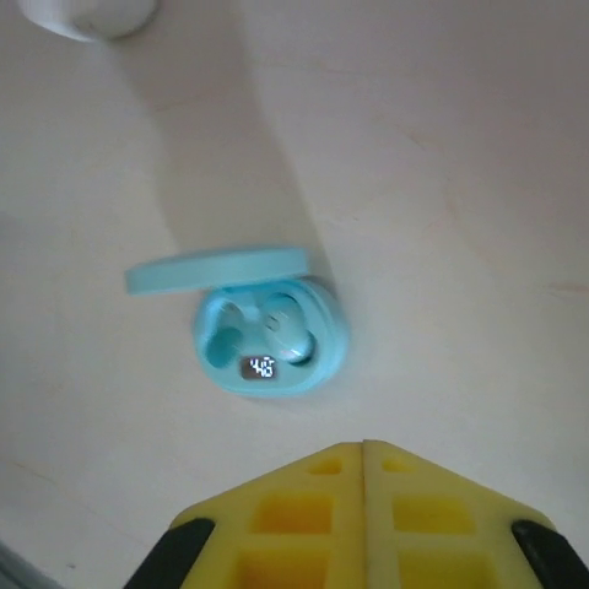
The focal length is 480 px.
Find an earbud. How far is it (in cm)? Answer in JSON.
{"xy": [290, 340], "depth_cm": 15.2}
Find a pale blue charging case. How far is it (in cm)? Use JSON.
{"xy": [243, 276], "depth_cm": 13.2}
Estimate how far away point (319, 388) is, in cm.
17.6
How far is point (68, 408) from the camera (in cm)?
24.0
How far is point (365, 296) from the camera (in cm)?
16.5
